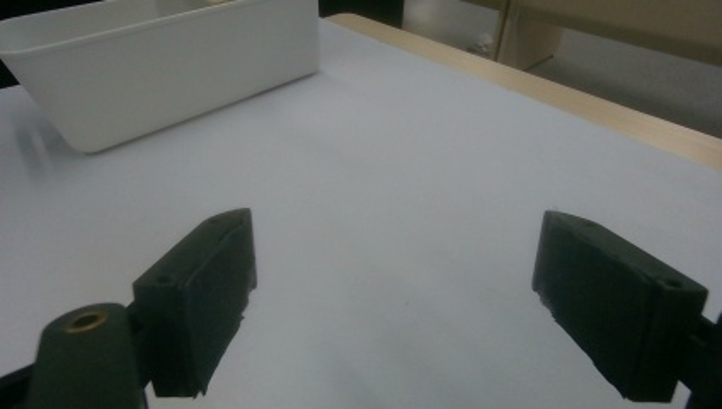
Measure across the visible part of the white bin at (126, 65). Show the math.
Real size ≈ 25.7 cm
Edge pixels: (26, 90), (317, 35)
Apparent size = √((317 − 26)² + (90 − 35)²) = 296 px
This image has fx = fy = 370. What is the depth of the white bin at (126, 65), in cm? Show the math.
Distance from the camera = focal length × real size ÷ apparent size = 370 × 25.7 ÷ 296 = 32.1 cm
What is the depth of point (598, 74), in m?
1.915
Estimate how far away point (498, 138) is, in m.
0.329
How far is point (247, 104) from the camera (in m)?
0.381
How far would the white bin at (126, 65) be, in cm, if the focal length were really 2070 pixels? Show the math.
Distance from the camera = focal length × real size ÷ apparent size = 2070 × 25.7 ÷ 296 = 179.7 cm
